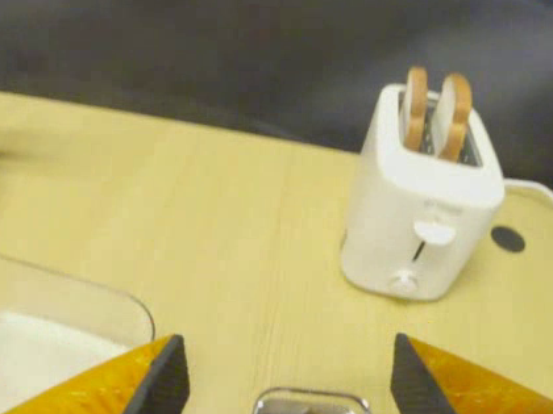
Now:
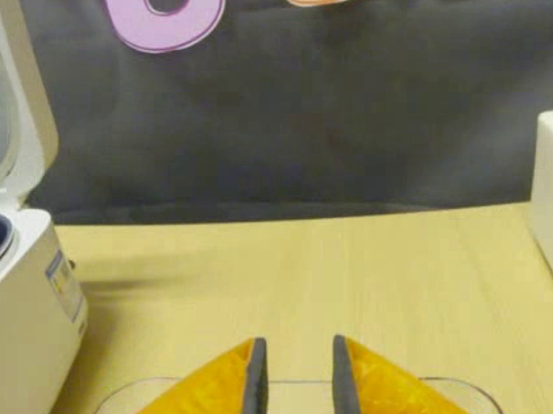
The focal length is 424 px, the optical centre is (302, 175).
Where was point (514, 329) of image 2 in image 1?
[275, 272]
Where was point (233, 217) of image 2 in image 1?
[112, 107]
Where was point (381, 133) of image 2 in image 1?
[256, 60]
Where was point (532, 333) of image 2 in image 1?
[289, 281]
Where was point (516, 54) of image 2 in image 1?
[411, 21]
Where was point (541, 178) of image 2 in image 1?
[366, 145]
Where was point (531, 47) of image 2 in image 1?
[429, 19]
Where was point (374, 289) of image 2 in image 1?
[183, 203]
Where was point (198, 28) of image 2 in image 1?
out of view
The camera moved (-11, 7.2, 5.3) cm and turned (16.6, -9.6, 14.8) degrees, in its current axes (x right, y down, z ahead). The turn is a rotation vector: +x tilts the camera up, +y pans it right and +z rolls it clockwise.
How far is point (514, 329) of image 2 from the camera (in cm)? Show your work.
Match in image 1: (275, 272)
Lens distortion: too large to triangulate
Estimated depth ~ 34.1 cm
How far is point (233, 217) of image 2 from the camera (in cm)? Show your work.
Match in image 1: (112, 107)
Lens distortion: too large to triangulate
Estimated depth ~ 74.7 cm
